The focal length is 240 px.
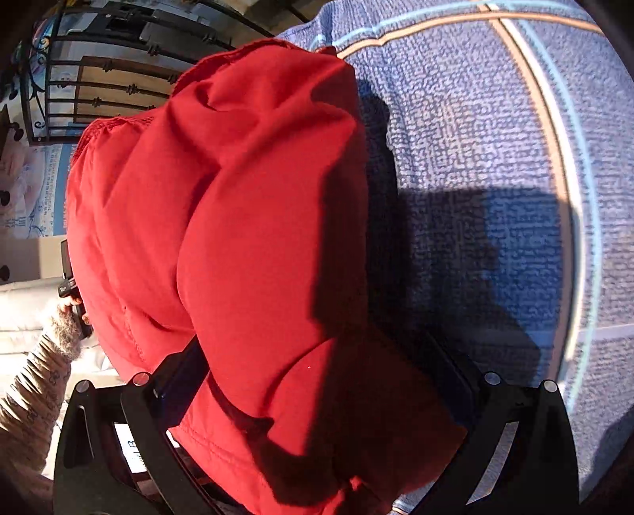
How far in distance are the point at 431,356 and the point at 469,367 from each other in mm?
21

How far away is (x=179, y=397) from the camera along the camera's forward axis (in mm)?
70

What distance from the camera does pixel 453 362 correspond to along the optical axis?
7.6cm

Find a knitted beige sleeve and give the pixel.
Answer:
(35, 391)

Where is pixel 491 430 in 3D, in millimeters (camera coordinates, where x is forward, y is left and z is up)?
(42, -49, -48)

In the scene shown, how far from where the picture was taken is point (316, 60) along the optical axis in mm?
65

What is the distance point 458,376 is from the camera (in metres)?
0.07

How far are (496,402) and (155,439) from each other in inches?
3.94

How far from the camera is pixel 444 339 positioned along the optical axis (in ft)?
0.31

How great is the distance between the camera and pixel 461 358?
7.8 centimetres

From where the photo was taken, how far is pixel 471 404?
0.06 meters

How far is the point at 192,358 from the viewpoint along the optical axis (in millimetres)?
86

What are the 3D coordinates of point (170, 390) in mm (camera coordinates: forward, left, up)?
(66, 51, -46)

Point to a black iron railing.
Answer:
(99, 88)
